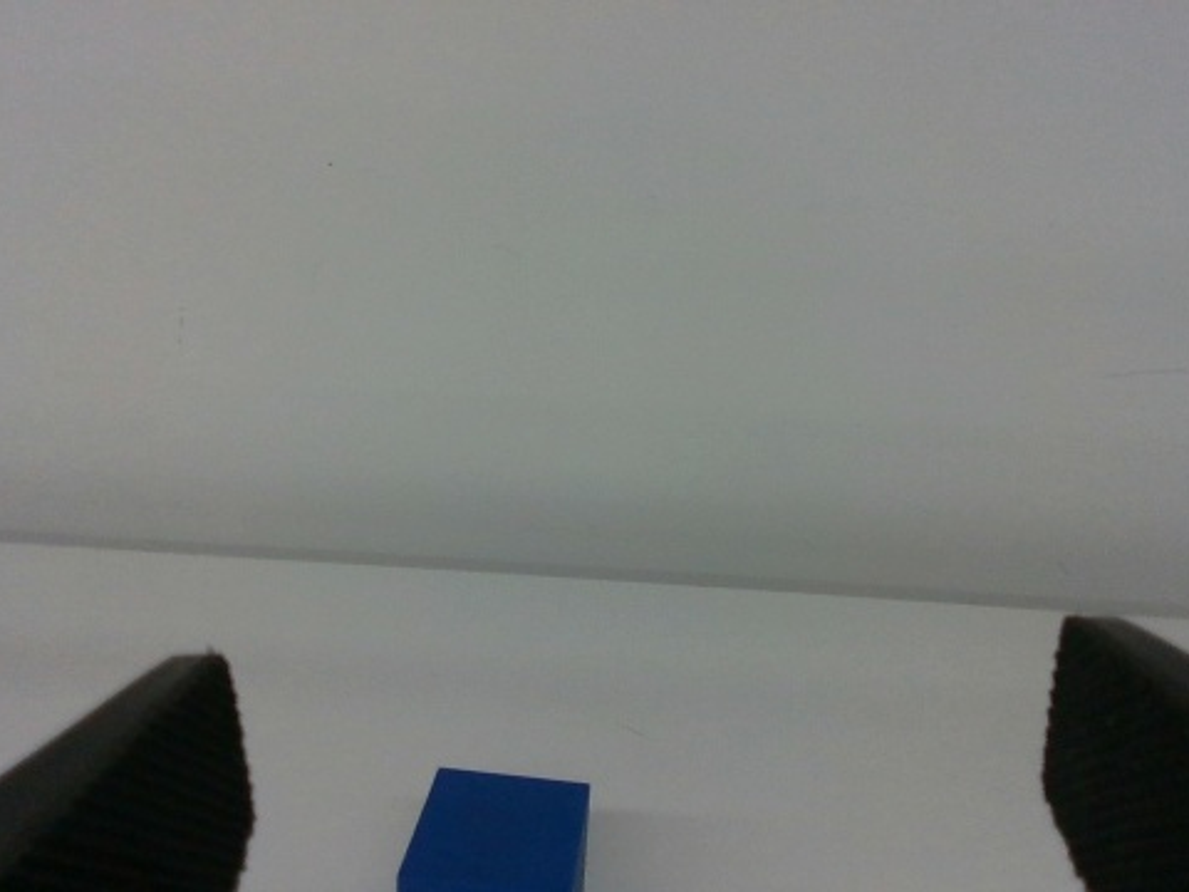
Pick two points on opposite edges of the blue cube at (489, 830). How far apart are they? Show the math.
Real size ≈ 5.6 cm
Edge pixels: (417, 830), (585, 830)
Size in pixels = 585 - 417 = 168 px
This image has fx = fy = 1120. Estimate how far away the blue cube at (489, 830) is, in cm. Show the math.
Distance = focal length × real size / size in pixels = 1120 × 5.6 / 168 = 37.3 cm
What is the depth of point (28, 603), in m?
0.548
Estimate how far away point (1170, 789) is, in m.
0.094
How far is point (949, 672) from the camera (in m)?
0.545
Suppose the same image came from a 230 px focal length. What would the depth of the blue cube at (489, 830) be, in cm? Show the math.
Distance = focal length × real size / size in pixels = 230 × 5.6 / 168 = 7.7 cm
